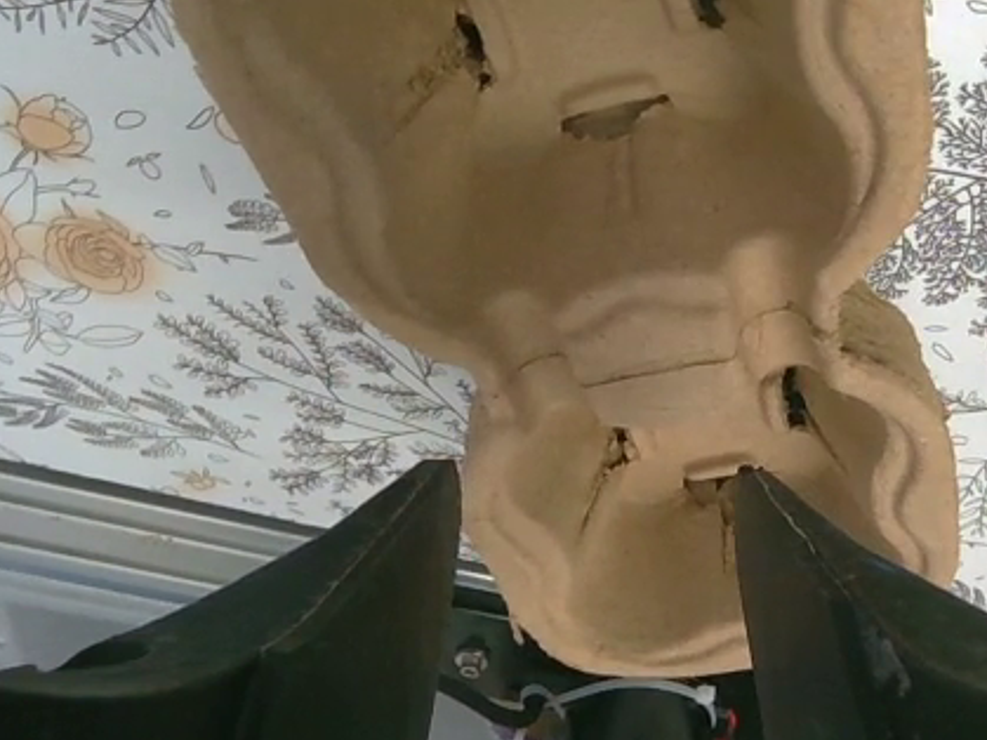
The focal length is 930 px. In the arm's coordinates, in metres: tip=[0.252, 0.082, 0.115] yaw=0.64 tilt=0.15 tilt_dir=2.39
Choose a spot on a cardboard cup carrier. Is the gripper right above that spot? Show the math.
Cardboard cup carrier: at (575, 154)
Going straight down, the gripper lands at: (601, 360)
Error right in the picture ≈ -0.006 m
Error up in the picture ≈ 0.023 m
Picture right, in the arm's axes = (cos(yaw), sin(yaw)) = (cos(0.64), sin(0.64)) = (0.802, 0.597)
Picture up, in the arm's axes = (-sin(yaw), cos(yaw)) = (-0.597, 0.802)
Move = error right × picture right + error up × picture up = -0.006 × (0.802, 0.597) + 0.023 × (-0.597, 0.802) = (-0.019, 0.015) m
Goal = tip + move = (0.252, 0.082) + (-0.019, 0.015) = (0.233, 0.097) m
Distance to move = √((-0.019)² + 0.015²) = 0.024 m
Lined up (within 0.02 m)? 0.024 ≥ 0.02, so no
